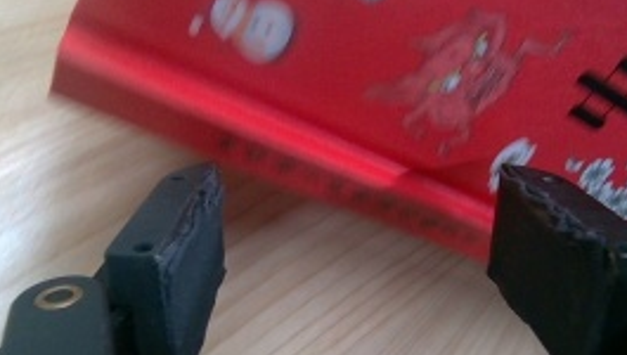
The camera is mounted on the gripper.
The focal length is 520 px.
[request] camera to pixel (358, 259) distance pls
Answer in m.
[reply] About 0.177 m.
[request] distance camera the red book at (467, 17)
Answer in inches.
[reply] About 4.0 in.
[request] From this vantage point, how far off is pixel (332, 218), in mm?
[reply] About 178 mm.
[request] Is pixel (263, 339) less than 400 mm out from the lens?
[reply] Yes.
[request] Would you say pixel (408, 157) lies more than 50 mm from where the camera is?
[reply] Yes.
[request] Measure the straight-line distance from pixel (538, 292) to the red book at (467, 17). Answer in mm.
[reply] About 54 mm.
